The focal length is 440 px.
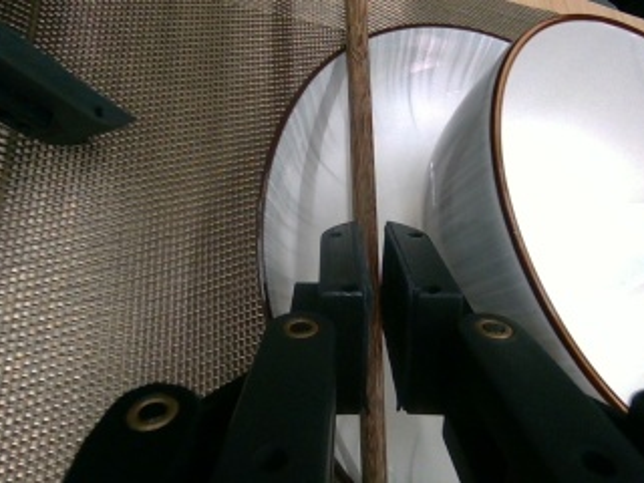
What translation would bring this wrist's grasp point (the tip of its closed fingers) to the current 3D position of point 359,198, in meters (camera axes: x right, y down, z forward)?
(0.000, -0.018, 0.005)

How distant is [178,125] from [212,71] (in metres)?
0.03

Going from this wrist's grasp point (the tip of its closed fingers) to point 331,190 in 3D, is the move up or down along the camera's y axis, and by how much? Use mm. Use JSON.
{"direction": "up", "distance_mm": 23}

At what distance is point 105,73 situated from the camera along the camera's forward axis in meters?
0.14

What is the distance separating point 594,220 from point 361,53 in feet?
0.28

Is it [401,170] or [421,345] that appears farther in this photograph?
[401,170]

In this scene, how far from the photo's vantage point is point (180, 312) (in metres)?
0.13

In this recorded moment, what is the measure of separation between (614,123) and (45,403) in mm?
175

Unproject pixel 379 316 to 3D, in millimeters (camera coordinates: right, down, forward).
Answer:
(13, 17, 98)

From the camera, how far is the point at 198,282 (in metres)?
0.13

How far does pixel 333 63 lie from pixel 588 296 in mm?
100

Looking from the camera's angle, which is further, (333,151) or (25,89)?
(333,151)

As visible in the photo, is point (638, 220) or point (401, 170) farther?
point (401, 170)

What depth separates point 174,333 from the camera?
12.5 cm

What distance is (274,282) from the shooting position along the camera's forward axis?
4.21 inches

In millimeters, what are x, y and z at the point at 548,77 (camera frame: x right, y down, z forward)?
(61, -44, 116)

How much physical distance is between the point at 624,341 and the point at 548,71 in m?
0.08

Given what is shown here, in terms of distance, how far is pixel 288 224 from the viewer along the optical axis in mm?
123

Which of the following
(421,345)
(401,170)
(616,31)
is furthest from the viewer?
(401,170)

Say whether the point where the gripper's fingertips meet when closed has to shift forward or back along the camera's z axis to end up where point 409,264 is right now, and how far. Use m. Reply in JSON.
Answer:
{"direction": "back", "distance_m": 0.028}

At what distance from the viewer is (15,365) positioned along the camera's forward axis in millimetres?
110

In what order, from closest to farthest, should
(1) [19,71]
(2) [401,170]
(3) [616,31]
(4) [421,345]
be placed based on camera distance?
(4) [421,345]
(1) [19,71]
(3) [616,31]
(2) [401,170]

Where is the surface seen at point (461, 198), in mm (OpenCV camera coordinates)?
(30, -9, 94)

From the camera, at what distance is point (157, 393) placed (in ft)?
0.20

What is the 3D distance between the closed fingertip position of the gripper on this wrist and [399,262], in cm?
2.7

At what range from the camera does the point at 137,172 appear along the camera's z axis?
13.7cm

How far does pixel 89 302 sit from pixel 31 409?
0.03 metres
